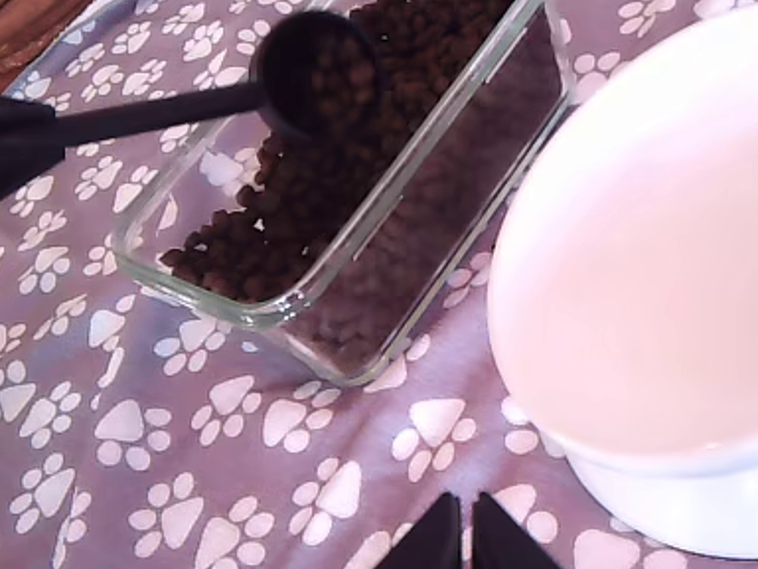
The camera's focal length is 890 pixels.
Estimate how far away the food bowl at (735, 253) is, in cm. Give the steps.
Actual size: about 14.7 cm
Edge pixels: (715, 553), (754, 7)
Size in pixels = sqrt((754 - 715)^2 + (553 - 7)^2) = 547 px
Depth = focal length * actual size / size in pixels = 890 * 14.7 / 547 = 23.9 cm
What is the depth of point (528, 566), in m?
0.105
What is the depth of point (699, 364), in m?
0.231
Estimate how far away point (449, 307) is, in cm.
33.2
